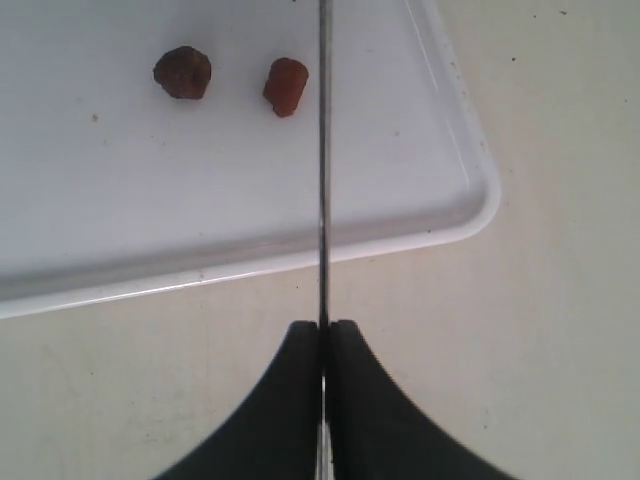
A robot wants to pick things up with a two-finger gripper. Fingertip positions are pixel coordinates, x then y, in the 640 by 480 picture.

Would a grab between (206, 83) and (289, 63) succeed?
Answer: No

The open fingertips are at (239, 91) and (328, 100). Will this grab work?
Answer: Yes

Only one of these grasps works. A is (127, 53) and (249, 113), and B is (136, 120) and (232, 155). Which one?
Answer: A

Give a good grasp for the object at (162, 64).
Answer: [[133, 92], [236, 77]]

